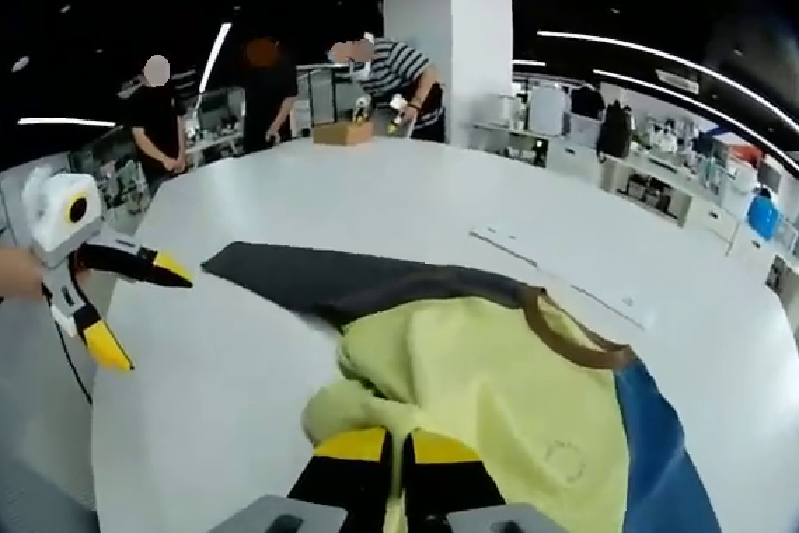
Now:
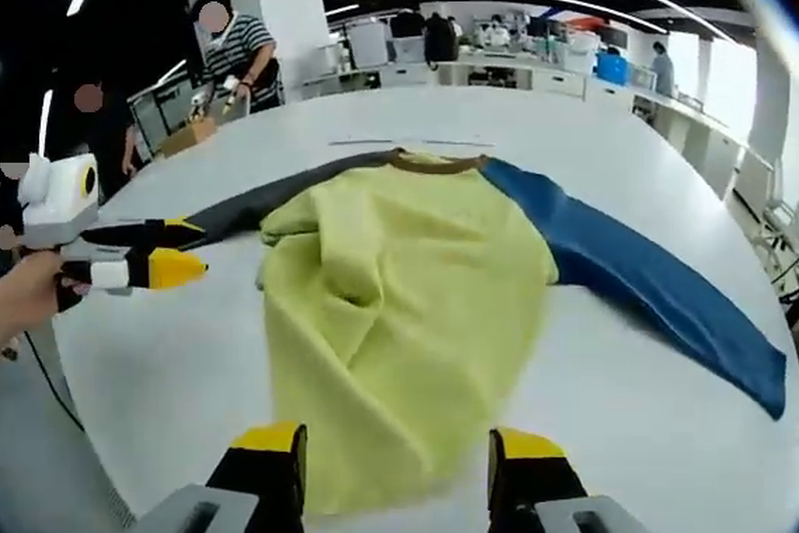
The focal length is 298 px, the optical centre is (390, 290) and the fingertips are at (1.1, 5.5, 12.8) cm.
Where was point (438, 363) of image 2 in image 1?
out of view
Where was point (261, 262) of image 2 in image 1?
[317, 393]
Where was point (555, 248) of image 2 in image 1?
out of view
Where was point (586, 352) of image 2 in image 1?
out of view
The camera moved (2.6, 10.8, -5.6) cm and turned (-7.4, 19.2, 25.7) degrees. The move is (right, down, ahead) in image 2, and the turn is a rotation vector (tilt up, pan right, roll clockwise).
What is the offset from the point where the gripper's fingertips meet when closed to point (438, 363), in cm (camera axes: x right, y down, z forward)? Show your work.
Match in image 1: out of view, so can't triangulate
Estimated depth: about 15.8 cm
Right of the camera = (x - centre x) * depth / focal length = (438 - 390) * 15.8 / 298 = 2.5 cm
Down from the camera = (y - centre y) * depth / focal length = (363 - 290) * 15.8 / 298 = 3.9 cm
Offset = (right, down, depth) - fingertips = (2.5, 3.9, 15.8) - (1.1, 5.5, 12.8) = (1.4, -1.6, 3.0) cm
Between the fingers? no
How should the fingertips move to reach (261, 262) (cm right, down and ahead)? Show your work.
Match in image 1: (317, 393)
Lens distortion: small
Corrected for the turn = (317, 393) rotated by (7.4, -19.2, -25.7) degrees = (258, 408)
Disparity in y = 408 - 262 = 146 px
Pixels from centre = 408 - 290 = 118 px
Depth = (focal length * move down - pixels from centre * move ahead) / disparity = (298 * 10.8 - 118 * (-5.6)) / 146 = (3218.4 - (-660.8)) / 146 = 3879.2 / 146 = 26.6 cm
Right of the camera: about -12.4 cm
Down from the camera: about -2.6 cm
Offset = (right, down, depth) - fingertips = (-12.4, -2.6, 26.6) - (1.1, 5.5, 12.8) = (-13.5, -8.1, 13.8) cm
Between the fingers? no
